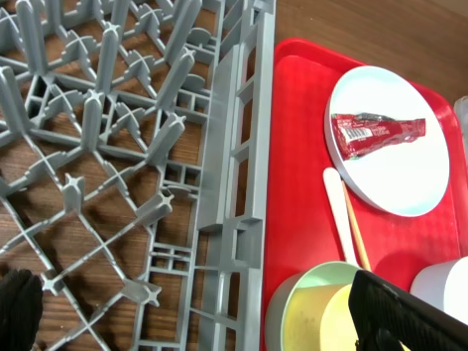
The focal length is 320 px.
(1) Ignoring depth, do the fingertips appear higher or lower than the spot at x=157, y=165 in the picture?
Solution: In the picture, the fingertips appear lower than the spot at x=157, y=165.
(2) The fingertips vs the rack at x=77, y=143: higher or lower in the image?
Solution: In the image, the fingertips appear lower than the rack at x=77, y=143.
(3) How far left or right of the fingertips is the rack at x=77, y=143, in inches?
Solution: Approximately 3.7 inches to the left.
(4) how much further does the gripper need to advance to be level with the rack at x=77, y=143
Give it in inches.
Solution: 6.7 inches from the fingertips.
